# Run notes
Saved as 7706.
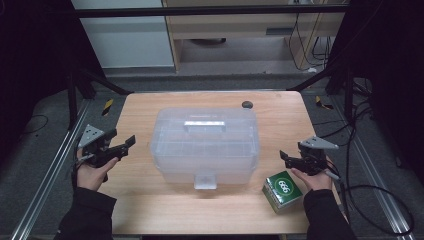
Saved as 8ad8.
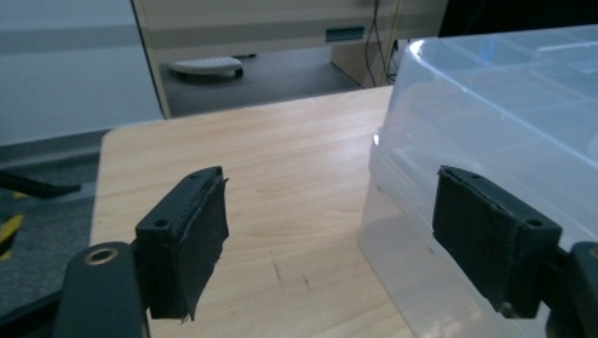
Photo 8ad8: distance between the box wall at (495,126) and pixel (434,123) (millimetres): 34
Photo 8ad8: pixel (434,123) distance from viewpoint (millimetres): 176
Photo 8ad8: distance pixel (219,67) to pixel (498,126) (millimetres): 1860
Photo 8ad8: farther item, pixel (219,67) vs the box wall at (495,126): pixel (219,67)
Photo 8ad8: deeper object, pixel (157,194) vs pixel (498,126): pixel (157,194)
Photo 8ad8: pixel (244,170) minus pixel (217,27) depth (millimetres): -912
